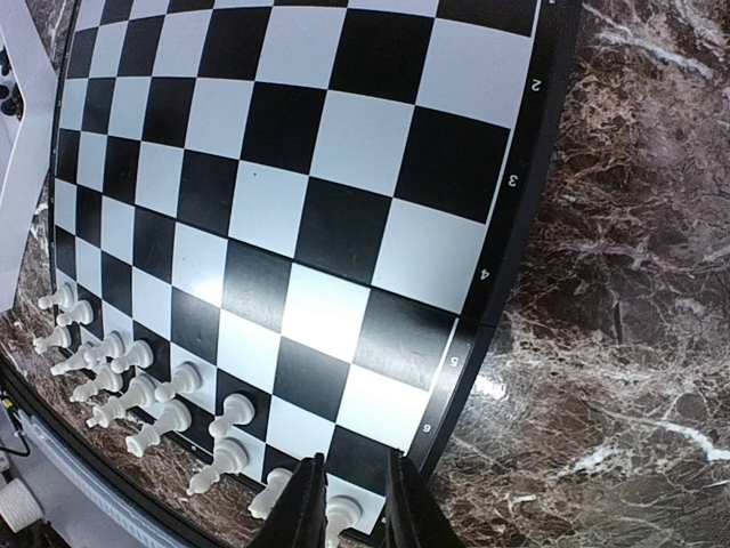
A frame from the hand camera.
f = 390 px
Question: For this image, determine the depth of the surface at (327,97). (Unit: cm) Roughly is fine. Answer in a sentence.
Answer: The camera sees the surface at (327,97) at a depth of 13cm.

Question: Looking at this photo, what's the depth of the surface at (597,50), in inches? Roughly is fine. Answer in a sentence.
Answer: The z-distance from the camera to the surface at (597,50) is 4in.

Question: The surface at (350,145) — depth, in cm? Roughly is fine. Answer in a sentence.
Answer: The distance from the camera to the surface at (350,145) is 13cm.

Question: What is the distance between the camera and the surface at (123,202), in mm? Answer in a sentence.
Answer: In this image, the depth of the surface at (123,202) is roughly 175mm.

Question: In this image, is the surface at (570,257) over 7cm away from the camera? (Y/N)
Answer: Y

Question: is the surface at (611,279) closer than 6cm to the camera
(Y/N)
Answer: N

